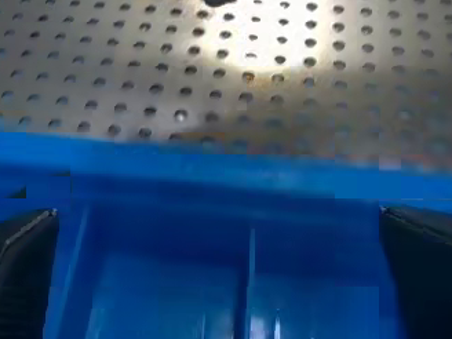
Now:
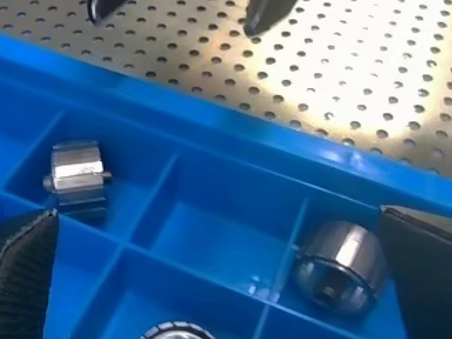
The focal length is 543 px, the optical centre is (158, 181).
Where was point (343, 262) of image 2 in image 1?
out of view
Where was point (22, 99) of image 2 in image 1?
[29, 202]
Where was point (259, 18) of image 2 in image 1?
moved
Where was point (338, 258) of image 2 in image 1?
out of view
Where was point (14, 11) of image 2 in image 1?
out of view
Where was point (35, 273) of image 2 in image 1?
on the gripper
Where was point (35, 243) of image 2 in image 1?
on the gripper
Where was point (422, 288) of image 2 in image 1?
on the gripper
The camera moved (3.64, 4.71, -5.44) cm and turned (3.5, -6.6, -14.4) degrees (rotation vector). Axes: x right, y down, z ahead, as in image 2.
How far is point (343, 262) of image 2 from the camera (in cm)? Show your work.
Same point in image 1: out of view, so can't triangulate
Estimated depth ≈ 19.5 cm
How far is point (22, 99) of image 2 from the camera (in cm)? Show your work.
Same point in image 1: (29, 202)
Lens distortion: small
Without the rotation = (29, 202) rotated by (-3.5, 6.6, 14.4) degrees = (88, 210)
Disparity in y = 210 - 99 = 111 px
Pixels from centre = 210 - 181 = 29 px
Depth = (focal length × move down - pixels from centre × move ahead) / disparity = (543 × 4.71 - 29 × (-5.44)) / 111 = (2557.53 - (-157.76)) / 111 = 2715.29 / 111 = 24.5 cm
